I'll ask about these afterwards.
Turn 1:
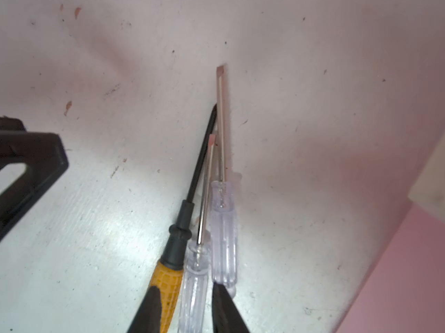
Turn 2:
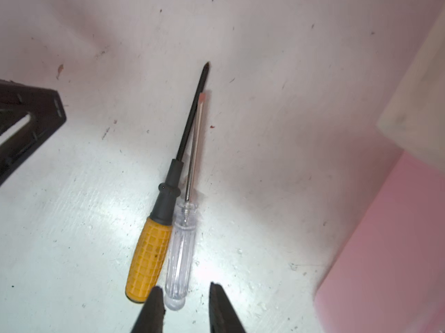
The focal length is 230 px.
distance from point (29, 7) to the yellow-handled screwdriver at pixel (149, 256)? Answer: 19.4 cm
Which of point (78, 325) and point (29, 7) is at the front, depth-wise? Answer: Point (29, 7)
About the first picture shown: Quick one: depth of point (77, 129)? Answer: 15.4 cm
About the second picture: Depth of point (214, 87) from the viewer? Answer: 16.1 cm
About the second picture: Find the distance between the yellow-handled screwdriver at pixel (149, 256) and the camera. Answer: 14.8 cm
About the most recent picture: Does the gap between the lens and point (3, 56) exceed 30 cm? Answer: No
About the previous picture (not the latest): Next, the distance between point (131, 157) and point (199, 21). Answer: 10.0 cm
